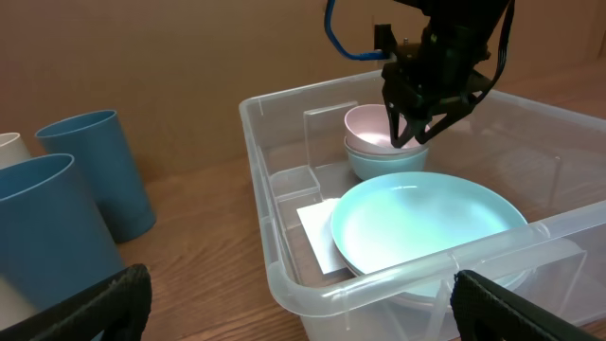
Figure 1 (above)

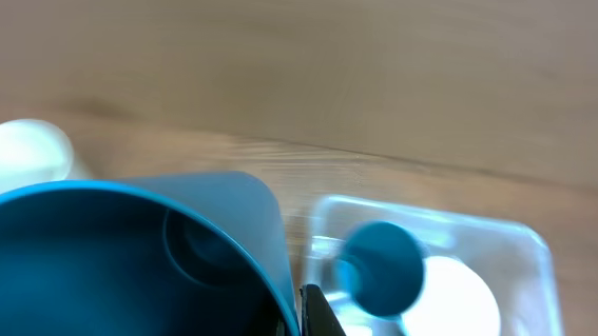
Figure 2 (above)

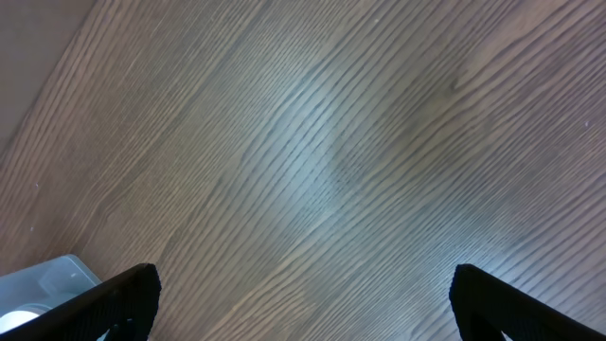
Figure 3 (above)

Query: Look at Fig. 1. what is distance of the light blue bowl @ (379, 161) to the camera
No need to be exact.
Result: 38 centimeters
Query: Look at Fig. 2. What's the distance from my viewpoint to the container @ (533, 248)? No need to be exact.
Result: 40 centimeters
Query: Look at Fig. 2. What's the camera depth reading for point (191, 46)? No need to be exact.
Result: 37 centimeters
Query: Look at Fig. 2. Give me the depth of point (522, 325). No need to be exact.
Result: 40 centimeters
